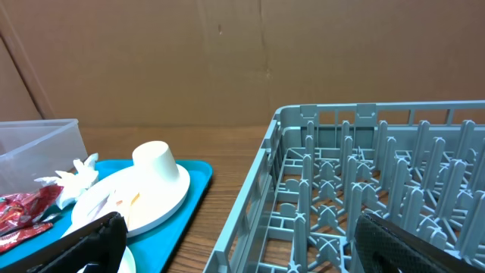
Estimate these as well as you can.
how far ahead along the gripper direction is the red wrapper at [24, 207]
Round it.

9 in

What side-to-side motion aligns the claw with the red wrapper at [24, 207]? Round it.

Left by 13 in

